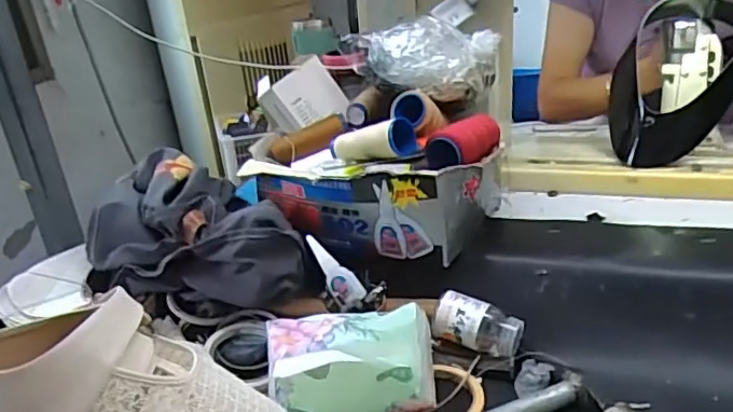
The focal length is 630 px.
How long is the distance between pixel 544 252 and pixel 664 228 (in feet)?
0.489

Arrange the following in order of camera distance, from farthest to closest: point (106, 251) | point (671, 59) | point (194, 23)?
point (194, 23) > point (671, 59) > point (106, 251)

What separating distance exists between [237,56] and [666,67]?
58.83 inches

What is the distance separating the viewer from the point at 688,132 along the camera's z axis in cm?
82.1

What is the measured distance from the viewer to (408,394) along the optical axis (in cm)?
55.5

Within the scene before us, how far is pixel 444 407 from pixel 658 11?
0.596m

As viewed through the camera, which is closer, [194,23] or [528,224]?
[528,224]

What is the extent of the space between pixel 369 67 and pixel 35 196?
48.9 cm

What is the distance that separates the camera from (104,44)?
1854 millimetres

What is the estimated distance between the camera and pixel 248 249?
651 mm

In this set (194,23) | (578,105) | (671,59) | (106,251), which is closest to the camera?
(106,251)

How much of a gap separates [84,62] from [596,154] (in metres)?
1.647

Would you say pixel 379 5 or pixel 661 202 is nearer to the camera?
pixel 661 202

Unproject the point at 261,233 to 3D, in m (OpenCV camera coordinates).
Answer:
(-0.110, 0.029, 0.657)

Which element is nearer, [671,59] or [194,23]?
[671,59]

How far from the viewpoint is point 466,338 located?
0.638 meters

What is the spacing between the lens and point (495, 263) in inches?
28.05

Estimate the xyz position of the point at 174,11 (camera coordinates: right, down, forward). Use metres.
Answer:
(-0.596, -0.602, 1.950)

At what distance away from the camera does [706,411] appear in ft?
1.835

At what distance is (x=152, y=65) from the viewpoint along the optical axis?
2.130m

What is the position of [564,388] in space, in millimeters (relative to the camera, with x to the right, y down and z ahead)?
(180, 166, 572)

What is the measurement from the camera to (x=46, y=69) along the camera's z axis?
182.5cm

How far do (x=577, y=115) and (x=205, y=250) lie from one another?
2.701 feet
